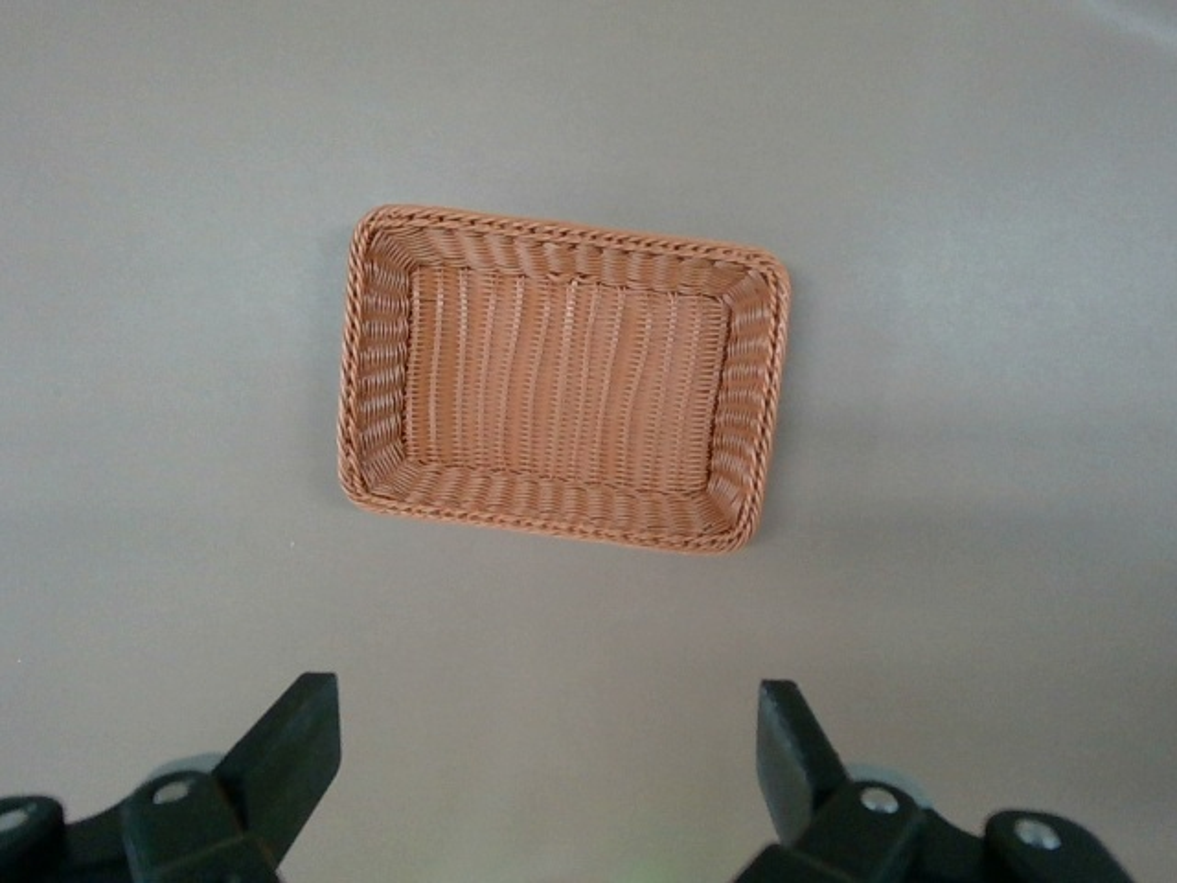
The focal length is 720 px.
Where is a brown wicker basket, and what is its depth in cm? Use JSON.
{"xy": [554, 378], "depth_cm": 62.3}
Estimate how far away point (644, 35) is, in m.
0.585
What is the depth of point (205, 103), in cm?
60.0
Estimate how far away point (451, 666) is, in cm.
66.6
